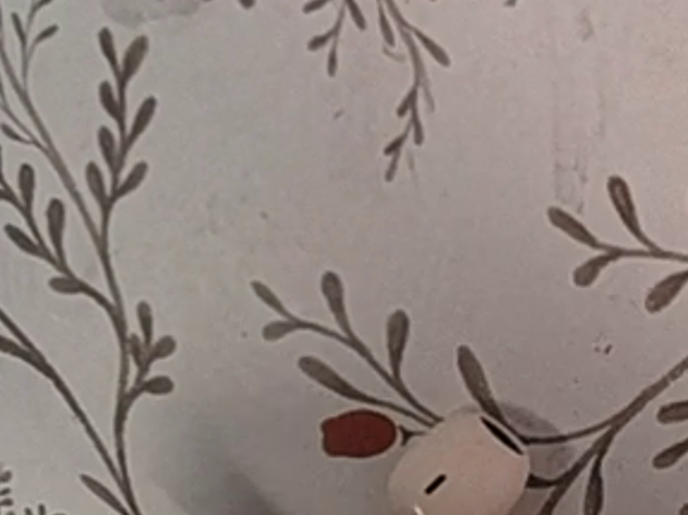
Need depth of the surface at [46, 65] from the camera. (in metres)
0.116 m
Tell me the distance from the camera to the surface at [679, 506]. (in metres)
0.102 m
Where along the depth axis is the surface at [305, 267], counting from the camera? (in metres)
0.110 m
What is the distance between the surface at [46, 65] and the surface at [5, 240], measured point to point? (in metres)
0.029 m
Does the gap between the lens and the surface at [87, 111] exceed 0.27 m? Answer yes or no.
no
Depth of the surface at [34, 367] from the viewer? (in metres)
0.123 m
